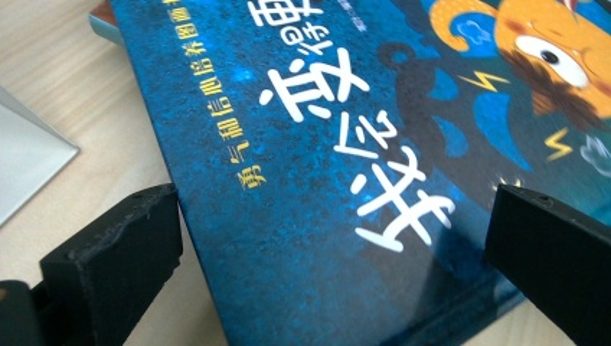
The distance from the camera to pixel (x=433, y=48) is 13.7 cm.
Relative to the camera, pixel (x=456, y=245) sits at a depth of 9.1 cm.
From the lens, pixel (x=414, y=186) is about 9.7 cm away.
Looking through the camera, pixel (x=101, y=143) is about 13.7 cm away.
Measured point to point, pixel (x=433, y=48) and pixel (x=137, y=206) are 13.1 cm apart.
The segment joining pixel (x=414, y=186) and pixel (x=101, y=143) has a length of 13.2 cm.
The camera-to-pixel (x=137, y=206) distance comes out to 6.9 cm.
